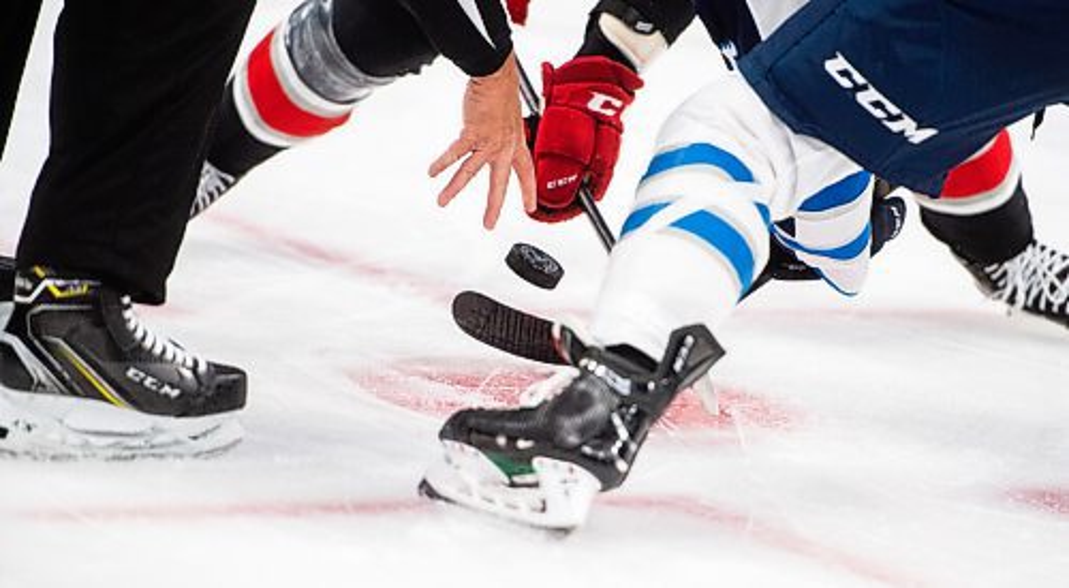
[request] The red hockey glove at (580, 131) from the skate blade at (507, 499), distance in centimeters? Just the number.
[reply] 117
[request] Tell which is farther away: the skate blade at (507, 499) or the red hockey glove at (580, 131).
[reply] red hockey glove
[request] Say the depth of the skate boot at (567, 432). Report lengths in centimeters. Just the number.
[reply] 336
